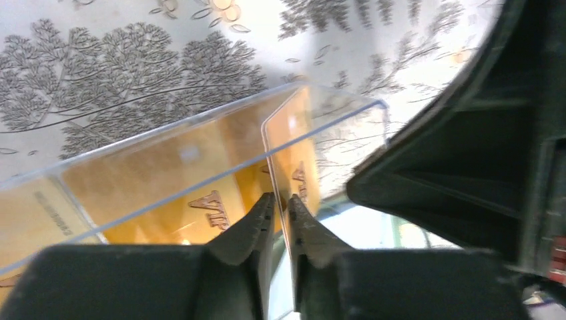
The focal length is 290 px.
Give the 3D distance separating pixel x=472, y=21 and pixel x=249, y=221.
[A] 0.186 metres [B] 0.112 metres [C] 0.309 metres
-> A
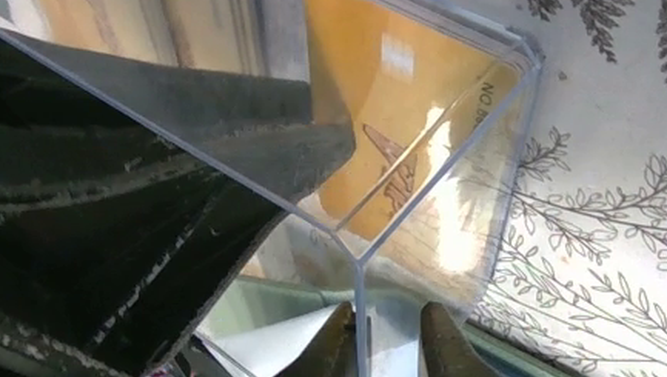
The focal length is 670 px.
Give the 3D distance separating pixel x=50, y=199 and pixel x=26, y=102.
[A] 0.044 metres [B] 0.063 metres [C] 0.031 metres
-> C
